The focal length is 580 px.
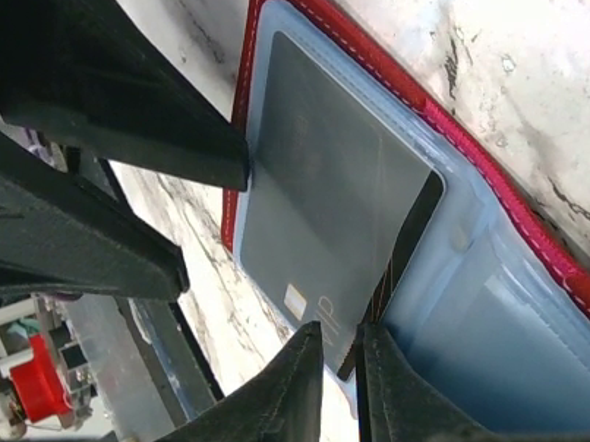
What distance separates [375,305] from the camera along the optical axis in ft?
0.448

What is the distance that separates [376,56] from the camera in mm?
117

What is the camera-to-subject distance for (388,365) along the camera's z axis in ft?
0.352

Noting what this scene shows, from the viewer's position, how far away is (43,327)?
944 millimetres

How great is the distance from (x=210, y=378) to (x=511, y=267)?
10.45 inches

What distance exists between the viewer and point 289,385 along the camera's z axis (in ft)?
0.323

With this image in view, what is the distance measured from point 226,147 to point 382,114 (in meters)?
0.054

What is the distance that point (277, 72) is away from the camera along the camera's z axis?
0.454 feet

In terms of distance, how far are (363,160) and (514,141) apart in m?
0.035

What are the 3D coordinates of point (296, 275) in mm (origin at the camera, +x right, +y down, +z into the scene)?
(1, 16, 164)

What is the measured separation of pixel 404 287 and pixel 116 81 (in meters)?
0.088

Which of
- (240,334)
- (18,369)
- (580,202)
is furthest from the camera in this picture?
(18,369)

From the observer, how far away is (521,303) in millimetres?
96

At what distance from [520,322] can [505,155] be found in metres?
0.030

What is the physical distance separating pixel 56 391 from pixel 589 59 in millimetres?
1117

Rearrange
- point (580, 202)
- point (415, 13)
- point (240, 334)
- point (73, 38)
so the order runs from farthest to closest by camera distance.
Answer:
point (240, 334)
point (73, 38)
point (415, 13)
point (580, 202)

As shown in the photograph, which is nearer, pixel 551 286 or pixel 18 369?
pixel 551 286

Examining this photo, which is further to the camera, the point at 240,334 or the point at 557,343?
the point at 240,334

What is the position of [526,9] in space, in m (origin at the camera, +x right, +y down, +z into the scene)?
(0.036, -0.033, 0.088)

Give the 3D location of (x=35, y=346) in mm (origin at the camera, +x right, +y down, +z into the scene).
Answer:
(-464, 228, 1081)

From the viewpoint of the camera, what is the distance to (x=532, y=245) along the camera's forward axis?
94mm

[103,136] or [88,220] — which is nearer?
[88,220]

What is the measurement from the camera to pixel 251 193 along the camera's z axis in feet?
0.557
